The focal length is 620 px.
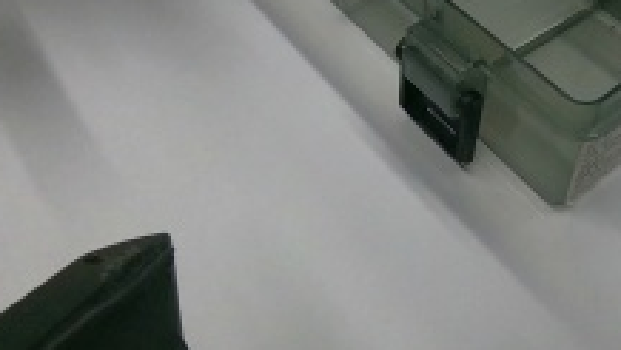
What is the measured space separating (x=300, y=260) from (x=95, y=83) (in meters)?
0.09

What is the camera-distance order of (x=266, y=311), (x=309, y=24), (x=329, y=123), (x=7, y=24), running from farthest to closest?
1. (x=7, y=24)
2. (x=309, y=24)
3. (x=329, y=123)
4. (x=266, y=311)

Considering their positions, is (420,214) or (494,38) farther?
(420,214)

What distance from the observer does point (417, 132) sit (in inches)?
6.70

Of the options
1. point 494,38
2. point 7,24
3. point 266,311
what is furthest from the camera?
point 7,24

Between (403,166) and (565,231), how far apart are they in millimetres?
46

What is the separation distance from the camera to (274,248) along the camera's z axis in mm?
157

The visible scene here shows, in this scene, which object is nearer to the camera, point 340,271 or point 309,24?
point 340,271

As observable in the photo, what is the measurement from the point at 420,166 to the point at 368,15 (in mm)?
51

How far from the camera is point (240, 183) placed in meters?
0.17

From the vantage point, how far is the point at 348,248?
0.15m

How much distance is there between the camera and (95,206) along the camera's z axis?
175 mm

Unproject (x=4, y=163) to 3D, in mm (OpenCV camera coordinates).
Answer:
(-83, -3, 190)

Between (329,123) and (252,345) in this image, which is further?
(329,123)

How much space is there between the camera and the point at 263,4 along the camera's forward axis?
0.21 m

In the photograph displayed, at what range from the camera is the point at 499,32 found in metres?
0.17

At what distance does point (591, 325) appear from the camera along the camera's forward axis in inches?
5.11

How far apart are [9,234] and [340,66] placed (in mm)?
99

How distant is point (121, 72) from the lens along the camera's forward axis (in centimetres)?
20.4

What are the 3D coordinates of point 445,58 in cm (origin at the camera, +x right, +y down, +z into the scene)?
(3.1, -2.7, 13.9)

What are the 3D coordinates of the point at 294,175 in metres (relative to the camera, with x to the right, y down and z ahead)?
(-0.003, 0.000, 0.169)

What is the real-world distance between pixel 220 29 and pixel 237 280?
0.295 feet
